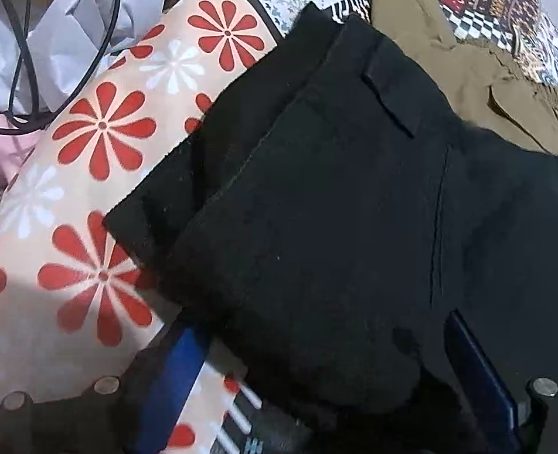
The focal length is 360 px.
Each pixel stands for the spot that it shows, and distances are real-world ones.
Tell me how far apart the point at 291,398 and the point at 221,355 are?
0.091 feet

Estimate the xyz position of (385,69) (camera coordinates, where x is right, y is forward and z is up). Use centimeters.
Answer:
(5.3, 16.7, 8.1)

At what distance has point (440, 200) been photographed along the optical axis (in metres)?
0.159

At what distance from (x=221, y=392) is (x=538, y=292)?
0.158 meters

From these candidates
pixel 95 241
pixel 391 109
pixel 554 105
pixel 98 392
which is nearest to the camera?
pixel 98 392

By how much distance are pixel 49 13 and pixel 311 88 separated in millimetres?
197

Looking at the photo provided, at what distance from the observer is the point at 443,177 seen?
168 mm

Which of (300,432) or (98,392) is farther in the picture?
(300,432)

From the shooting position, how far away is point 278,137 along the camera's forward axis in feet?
0.400

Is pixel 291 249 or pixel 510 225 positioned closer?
pixel 291 249

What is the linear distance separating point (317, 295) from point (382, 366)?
0.108 ft

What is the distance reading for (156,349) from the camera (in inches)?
3.43

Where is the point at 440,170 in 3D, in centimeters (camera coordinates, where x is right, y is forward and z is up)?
(8.2, 17.0, 2.9)

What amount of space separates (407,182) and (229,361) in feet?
0.346

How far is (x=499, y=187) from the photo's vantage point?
0.177 metres

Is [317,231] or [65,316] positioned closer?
[65,316]

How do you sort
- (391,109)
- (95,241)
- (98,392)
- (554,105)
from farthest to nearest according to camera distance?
1. (554,105)
2. (391,109)
3. (95,241)
4. (98,392)

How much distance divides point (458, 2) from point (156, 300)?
0.519 m

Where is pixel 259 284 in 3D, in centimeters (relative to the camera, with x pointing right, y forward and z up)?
(-0.5, 10.1, -1.6)

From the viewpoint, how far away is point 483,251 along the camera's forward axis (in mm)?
157

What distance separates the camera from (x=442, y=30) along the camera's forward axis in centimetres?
28.8

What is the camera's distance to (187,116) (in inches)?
5.22

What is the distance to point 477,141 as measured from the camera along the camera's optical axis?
0.193m
